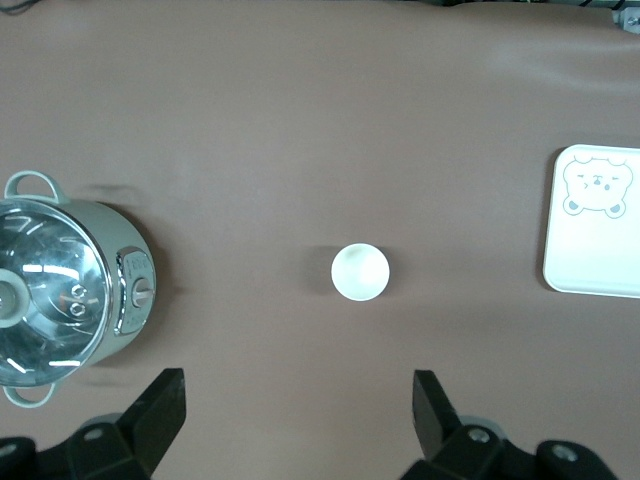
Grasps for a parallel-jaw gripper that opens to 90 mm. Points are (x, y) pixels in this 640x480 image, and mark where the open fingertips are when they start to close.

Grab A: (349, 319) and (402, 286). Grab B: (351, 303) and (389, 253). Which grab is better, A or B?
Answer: B

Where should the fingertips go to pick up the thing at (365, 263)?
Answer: [[330, 282], [386, 254]]

